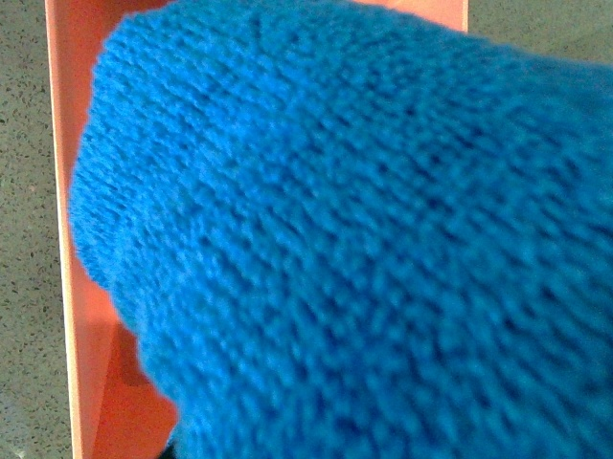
- Depth-wise, which is further back, the point at x=392, y=313 or the point at x=49, y=171? Reply in plain English.
- Farther: the point at x=49, y=171
- the point at x=71, y=348 or the point at x=348, y=364 nearer to camera
Reply in plain English.
- Closer: the point at x=348, y=364
- How far is the point at x=398, y=237 from where the picture was taken (cm)? Reply in plain English.
- 9.4 cm, roughly.
- Where along the depth axis is the point at x=306, y=382, counting from the camera (cm)? Reply in plain English.
- About 8.5 cm.
- Could you estimate how far the point at x=286, y=393 is from the camera (cm)? Reply in plain English.
- Estimated at 8.6 cm.
